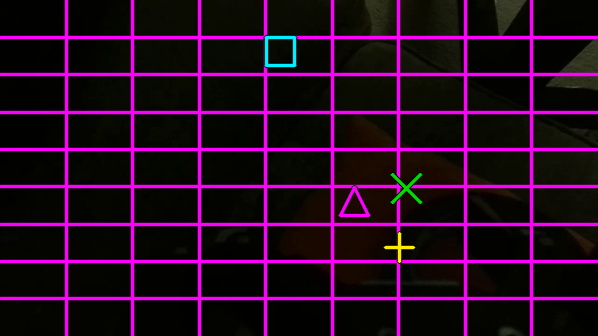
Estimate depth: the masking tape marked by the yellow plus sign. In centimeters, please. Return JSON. {"result_cm": 22.4}
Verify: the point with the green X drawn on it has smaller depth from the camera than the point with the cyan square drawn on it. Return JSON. {"result": true}
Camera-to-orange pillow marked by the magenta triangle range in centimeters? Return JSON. {"result_cm": 26.1}
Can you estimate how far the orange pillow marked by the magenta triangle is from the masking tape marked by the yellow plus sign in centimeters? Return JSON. {"result_cm": 5.1}
